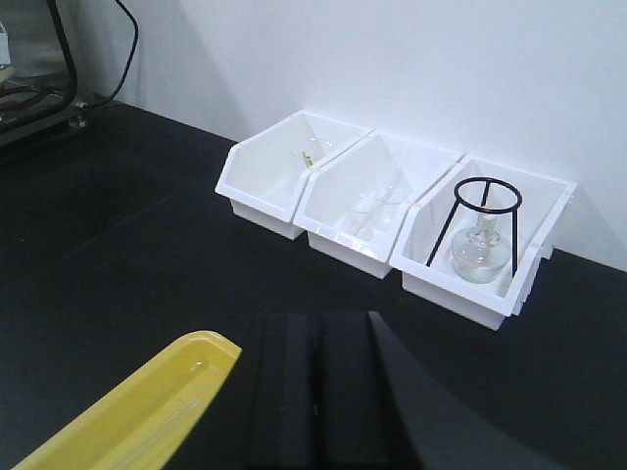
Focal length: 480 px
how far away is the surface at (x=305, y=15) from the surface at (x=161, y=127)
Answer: ~47.8 cm
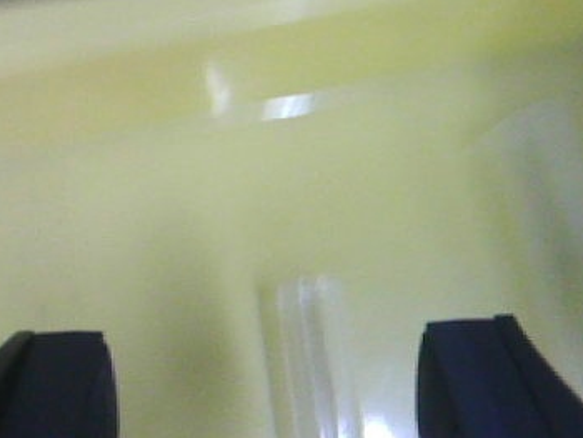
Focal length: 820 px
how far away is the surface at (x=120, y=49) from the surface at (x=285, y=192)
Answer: ~5.8 cm
